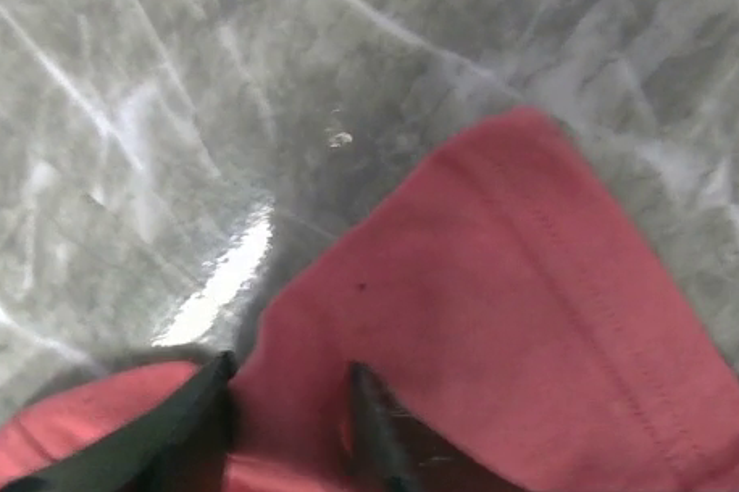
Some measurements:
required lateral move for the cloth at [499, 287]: right
